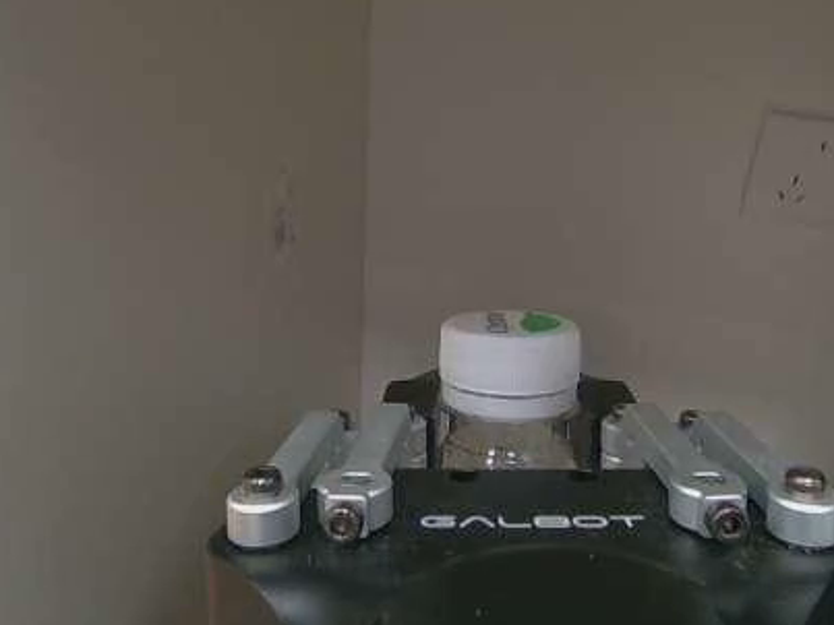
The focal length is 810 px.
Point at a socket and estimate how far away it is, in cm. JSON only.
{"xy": [816, 168], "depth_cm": 55.6}
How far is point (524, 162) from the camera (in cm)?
58.2
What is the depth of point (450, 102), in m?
0.570
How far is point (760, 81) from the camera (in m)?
0.539
